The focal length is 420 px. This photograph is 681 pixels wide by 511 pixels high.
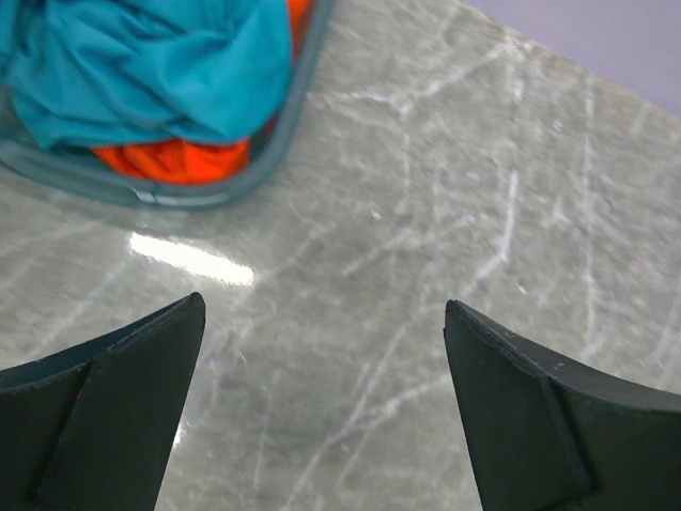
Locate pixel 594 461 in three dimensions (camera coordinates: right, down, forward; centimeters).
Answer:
(3.8, 3.1, 6.2)

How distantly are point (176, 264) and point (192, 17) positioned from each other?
0.614 feet

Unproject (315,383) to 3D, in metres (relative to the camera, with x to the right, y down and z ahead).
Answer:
(-0.022, 0.113, 0.369)

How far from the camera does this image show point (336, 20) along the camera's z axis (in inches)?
16.52

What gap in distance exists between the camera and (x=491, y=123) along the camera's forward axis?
0.45m

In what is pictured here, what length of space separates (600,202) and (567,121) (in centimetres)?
10.2

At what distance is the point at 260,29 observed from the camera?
11.62 inches

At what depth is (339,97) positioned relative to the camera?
1.344 ft

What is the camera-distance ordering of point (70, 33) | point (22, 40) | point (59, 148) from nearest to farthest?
1. point (70, 33)
2. point (22, 40)
3. point (59, 148)

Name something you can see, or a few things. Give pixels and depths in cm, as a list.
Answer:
- marble table [480,191]: 43.9 cm
- translucent blue tub [280,138]: 30.5 cm
- orange t-shirt [175,161]: 31.6 cm
- teal t-shirt [149,63]: 26.5 cm

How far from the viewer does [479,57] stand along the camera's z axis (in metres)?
0.46

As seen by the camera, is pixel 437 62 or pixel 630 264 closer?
pixel 437 62

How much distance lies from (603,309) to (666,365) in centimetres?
10.7

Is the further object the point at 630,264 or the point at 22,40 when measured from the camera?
the point at 630,264

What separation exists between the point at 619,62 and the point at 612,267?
0.24 meters

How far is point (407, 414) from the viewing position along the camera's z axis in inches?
15.27

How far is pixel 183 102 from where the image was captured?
0.27 m

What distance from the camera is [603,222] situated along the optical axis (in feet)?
1.57
